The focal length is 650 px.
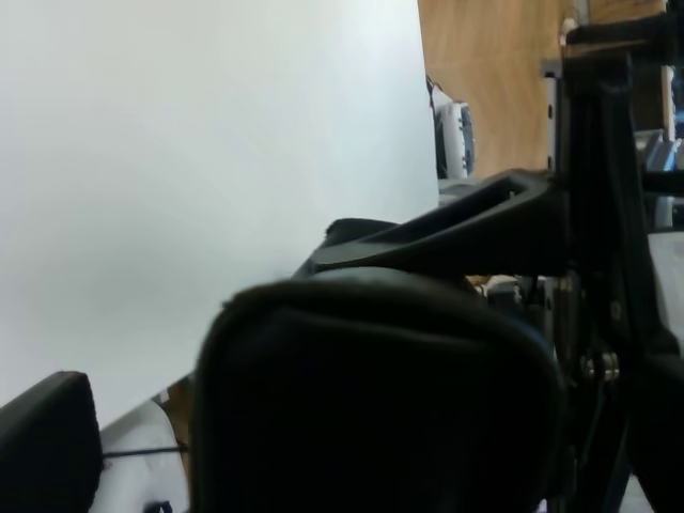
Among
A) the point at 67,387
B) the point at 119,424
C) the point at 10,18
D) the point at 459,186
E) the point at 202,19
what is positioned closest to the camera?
the point at 67,387

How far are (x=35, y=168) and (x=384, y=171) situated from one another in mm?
394

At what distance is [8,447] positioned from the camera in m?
0.093

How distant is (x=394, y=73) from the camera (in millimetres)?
693

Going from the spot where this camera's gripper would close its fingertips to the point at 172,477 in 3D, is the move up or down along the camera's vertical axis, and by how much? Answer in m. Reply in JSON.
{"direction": "down", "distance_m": 0.163}

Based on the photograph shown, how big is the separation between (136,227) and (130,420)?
22.5cm

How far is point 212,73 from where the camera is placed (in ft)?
1.461

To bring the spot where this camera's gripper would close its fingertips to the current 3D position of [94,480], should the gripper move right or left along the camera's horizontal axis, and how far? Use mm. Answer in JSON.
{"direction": "left", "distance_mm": 49}

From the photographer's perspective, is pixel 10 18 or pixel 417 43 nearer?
pixel 10 18

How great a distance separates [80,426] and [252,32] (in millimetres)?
420

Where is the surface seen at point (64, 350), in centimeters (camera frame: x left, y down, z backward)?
(14.7, 4.8, -34.6)

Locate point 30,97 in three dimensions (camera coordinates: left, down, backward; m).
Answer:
(0.158, -0.081, -0.331)

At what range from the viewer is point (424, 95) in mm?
763

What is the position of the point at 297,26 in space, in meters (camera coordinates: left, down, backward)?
(0.039, -0.190, -0.536)

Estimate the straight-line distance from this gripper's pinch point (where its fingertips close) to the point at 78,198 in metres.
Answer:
0.284

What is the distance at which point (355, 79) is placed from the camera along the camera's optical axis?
0.620 meters

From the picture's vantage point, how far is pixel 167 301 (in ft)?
1.335

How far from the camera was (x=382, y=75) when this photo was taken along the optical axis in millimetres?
668

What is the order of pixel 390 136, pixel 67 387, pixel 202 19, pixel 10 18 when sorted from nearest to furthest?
pixel 67 387, pixel 10 18, pixel 202 19, pixel 390 136

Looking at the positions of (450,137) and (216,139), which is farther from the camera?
(450,137)

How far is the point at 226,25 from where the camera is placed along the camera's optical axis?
0.458 metres

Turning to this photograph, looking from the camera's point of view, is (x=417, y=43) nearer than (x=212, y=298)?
No

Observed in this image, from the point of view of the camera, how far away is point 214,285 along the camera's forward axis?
1.457 feet

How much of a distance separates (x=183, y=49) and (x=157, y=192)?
0.318 feet

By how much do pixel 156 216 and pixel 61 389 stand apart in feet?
0.996

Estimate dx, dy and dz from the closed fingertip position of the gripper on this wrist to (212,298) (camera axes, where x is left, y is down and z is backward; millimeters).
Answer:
(94, 0, -322)

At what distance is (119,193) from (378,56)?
0.369 metres
